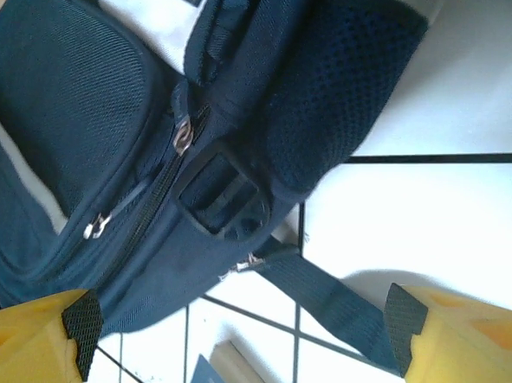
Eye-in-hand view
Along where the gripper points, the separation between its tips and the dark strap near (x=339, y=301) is 6cm.
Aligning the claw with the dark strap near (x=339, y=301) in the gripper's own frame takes 5cm right and 6cm down.
